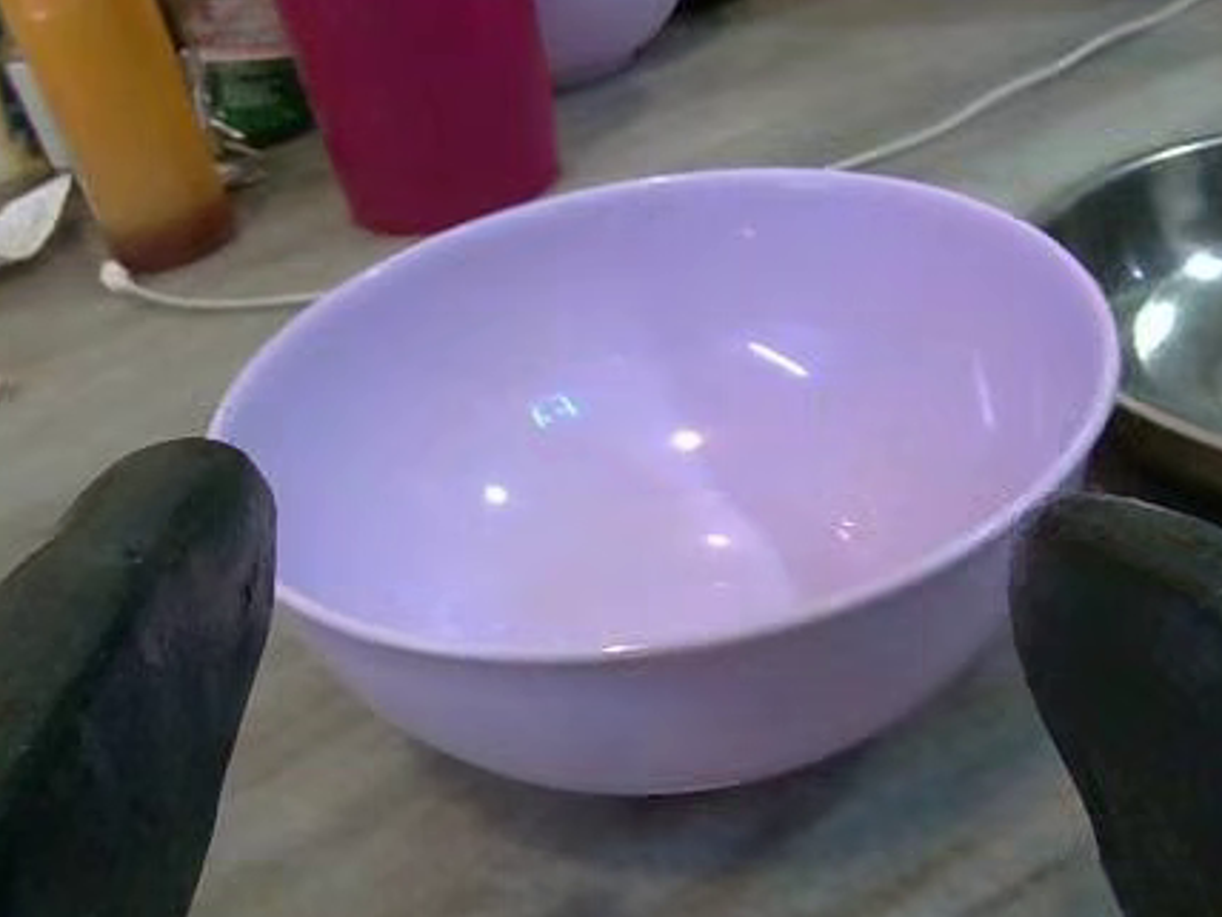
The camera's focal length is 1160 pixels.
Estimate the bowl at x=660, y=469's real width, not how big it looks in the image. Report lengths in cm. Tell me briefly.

12.6 centimeters wide.

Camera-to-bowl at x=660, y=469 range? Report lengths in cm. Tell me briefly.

Depth: 25.0 centimeters.

